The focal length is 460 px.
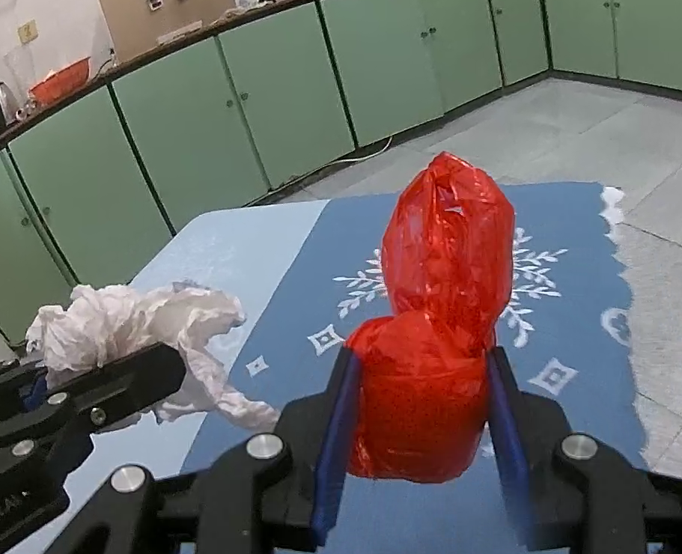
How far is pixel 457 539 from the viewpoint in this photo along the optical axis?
0.217 meters

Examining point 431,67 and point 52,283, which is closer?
point 52,283

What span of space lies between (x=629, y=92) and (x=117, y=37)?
2.383 m

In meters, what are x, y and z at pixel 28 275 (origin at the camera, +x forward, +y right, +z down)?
(1.439, -1.190, 0.013)

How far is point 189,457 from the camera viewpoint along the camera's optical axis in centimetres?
32.3

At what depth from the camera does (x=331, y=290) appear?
43.6cm

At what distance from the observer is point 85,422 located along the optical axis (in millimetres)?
114

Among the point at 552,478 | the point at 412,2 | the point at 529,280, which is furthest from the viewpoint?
the point at 412,2

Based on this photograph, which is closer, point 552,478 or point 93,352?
point 552,478

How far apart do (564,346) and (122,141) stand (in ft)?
5.305

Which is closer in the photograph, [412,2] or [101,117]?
[101,117]

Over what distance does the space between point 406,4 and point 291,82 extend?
625 millimetres

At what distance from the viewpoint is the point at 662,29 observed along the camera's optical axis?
4.939 feet

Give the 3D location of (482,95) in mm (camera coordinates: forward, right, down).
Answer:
(2115, 696, -922)

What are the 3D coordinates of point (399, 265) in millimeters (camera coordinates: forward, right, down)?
(121, 15, -3)

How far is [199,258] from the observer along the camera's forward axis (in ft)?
1.876

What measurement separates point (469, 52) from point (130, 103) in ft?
5.088

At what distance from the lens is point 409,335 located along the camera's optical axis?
10.7cm

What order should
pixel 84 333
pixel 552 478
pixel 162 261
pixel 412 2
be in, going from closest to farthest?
pixel 552 478, pixel 84 333, pixel 162 261, pixel 412 2

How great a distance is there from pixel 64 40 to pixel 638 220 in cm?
235.2

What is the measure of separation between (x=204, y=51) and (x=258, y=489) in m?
1.727

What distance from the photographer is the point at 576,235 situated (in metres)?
0.378

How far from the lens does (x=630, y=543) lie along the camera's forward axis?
0.158 ft
